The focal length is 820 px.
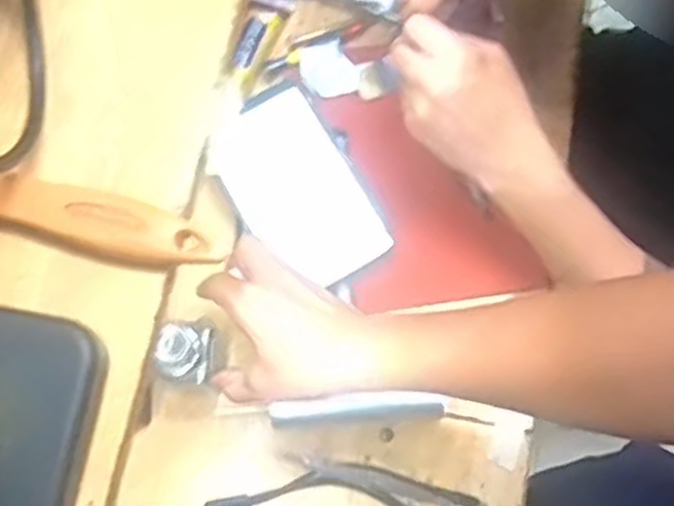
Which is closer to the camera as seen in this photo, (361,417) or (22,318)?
(22,318)

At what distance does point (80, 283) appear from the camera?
1.028 feet

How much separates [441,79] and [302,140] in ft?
0.594

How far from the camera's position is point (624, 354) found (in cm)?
40.0

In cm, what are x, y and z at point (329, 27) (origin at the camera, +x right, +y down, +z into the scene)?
(-0.7, -21.1, 75.8)

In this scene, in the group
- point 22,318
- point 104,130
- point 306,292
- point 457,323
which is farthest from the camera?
point 306,292

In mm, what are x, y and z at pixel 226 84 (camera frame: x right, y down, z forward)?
(-45, -69, 332)

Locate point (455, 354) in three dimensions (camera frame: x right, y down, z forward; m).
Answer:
(0.066, 0.057, 0.460)

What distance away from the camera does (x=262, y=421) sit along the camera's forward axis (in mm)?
675

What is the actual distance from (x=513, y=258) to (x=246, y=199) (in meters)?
0.233

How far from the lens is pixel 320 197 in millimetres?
705

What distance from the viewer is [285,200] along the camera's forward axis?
0.708 m

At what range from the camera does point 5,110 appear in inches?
13.10

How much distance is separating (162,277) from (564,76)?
54.8cm

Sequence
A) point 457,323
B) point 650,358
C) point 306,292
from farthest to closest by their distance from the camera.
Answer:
point 306,292 > point 457,323 > point 650,358

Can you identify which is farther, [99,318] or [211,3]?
[211,3]

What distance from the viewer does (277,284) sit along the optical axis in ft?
1.762

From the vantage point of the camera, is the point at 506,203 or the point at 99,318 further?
the point at 506,203

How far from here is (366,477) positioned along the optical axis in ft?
2.205

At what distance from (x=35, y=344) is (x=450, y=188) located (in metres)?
0.462

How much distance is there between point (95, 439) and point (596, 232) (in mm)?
443

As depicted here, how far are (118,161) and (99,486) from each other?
4.88 inches

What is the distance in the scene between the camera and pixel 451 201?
0.693m
